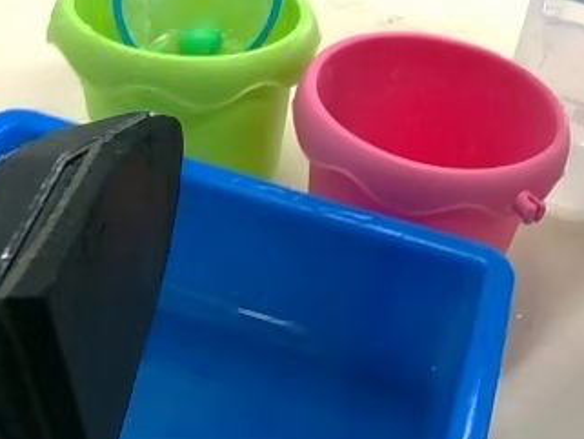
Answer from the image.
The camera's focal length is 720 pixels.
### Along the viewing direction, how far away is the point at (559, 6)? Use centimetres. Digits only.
35.8

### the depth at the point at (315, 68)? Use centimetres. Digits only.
28.3

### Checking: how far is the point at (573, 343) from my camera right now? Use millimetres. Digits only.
306

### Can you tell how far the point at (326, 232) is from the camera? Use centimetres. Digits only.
23.9

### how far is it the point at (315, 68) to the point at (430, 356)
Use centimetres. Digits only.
11.9

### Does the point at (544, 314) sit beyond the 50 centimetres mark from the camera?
Nope.

